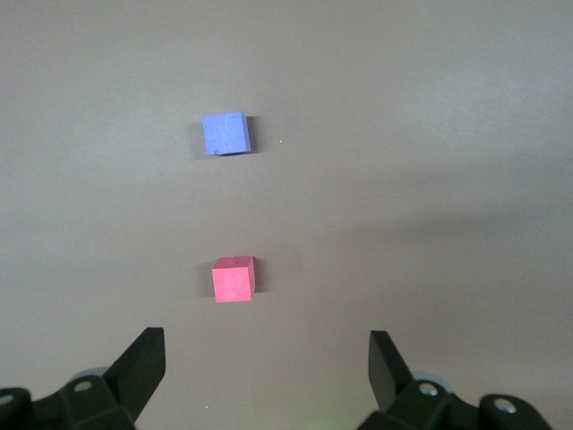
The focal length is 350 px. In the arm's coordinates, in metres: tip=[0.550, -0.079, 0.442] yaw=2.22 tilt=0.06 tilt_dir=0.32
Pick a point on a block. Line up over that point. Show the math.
Block: pixel (234, 272)
Spot straight below the gripper: (288, 217)
Gap right in the picture ≈ -0.089 m
Gap up in the picture ≈ -0.082 m
Picture right, in the arm's axes = (cos(yaw), sin(yaw)) = (cos(2.22), sin(2.22)) = (-0.605, 0.797)
Picture up, in the arm's axes = (-sin(yaw), cos(yaw)) = (-0.797, -0.605)
Move = gap right × picture right + gap up × picture up = -0.089 × (-0.605, 0.797) + (-0.082) × (-0.797, -0.605) = (0.119, -0.021) m
Target = tip + move = (0.550, -0.079) + (0.119, -0.021) = (0.669, -0.100) m
Length of the move = √(0.119² + (-0.021)²) = 0.121 m
Already lined up (within 0.02 m)? 0.121 ≥ 0.02, so no
